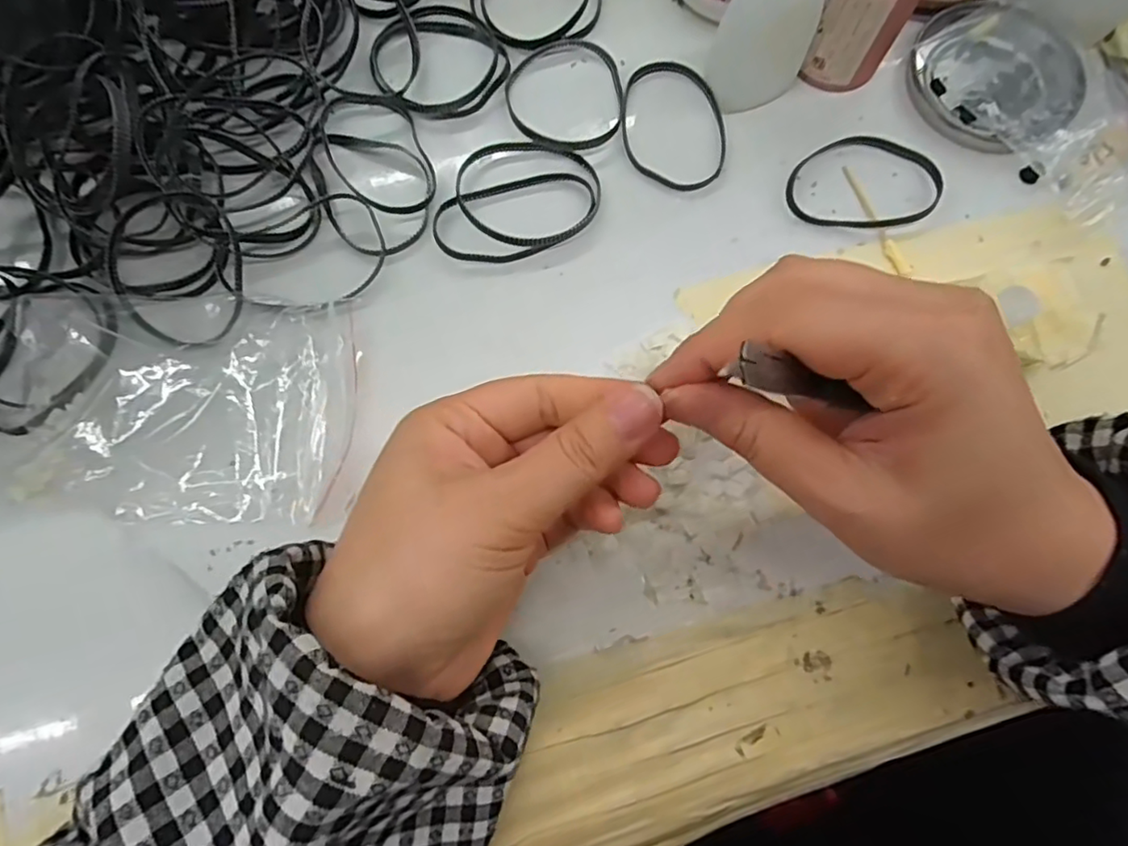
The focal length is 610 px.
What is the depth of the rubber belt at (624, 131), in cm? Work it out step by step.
Endpoints: (673, 61), (673, 190)
Real span ≈ 6.1 cm
Span in pixels = 190 - 61 = 129 px
Distance = focal length × real span / span in pixels = 610 × 6.1 / 129 = 28.8 cm
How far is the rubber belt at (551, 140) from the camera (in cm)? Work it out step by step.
Endpoints: (504, 94), (623, 94)
Real span ≈ 5.6 cm
Span in pixels = 623 - 504 = 119 px
Distance = focal length × real span / span in pixels = 610 × 5.6 / 119 = 28.7 cm
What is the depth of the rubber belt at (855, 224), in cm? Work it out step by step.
Endpoints: (786, 184), (944, 184)
Real span ≈ 7.3 cm
Span in pixels = 944 - 786 = 158 px
Distance = focal length × real span / span in pixels = 610 × 7.3 / 158 = 28.2 cm
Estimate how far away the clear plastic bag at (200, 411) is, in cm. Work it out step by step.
Endpoints: (0, 411), (355, 411)
Real span ≈ 13.9 cm
Span in pixels = 355 - 0 = 355 px
Distance = focal length × real span / span in pixels = 610 × 13.9 / 355 = 23.9 cm
